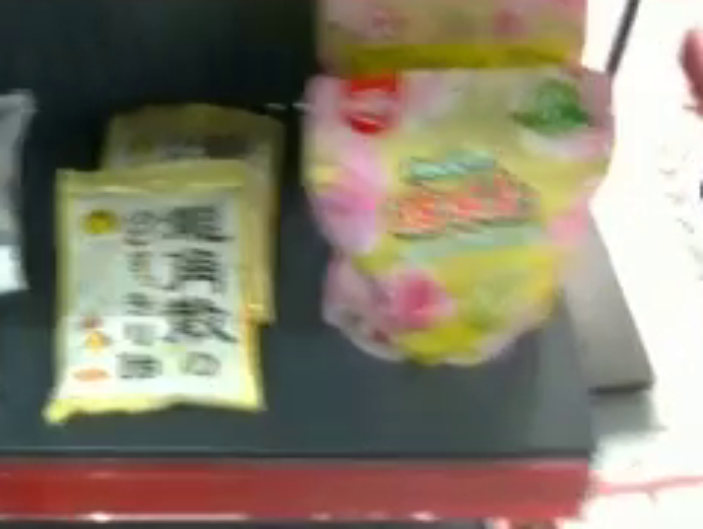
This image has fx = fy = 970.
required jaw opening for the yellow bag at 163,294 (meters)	0.12
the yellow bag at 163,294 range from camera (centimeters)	63
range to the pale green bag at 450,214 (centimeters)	54
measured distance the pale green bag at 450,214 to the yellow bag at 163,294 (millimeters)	195
